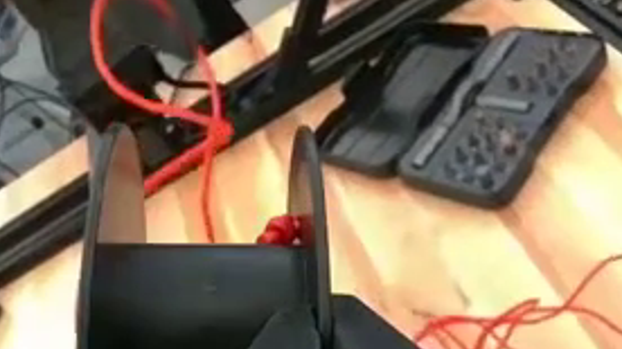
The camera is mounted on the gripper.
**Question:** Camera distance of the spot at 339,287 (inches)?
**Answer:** 20.5 inches

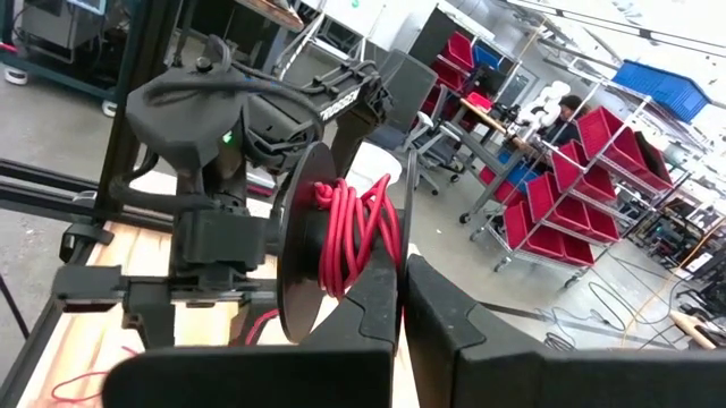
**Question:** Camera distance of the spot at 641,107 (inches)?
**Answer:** 107.3 inches

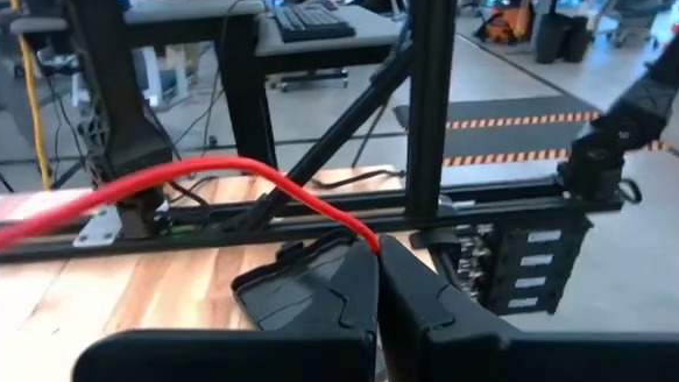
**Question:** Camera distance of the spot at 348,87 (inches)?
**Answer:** 139.8 inches

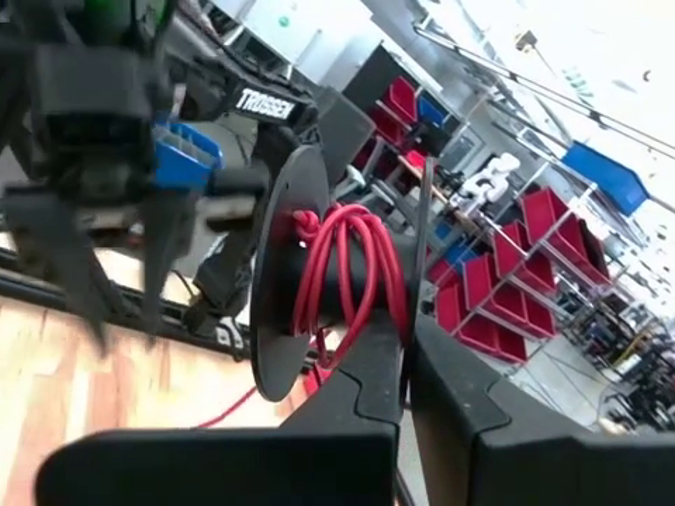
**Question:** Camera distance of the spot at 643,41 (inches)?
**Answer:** 156.8 inches

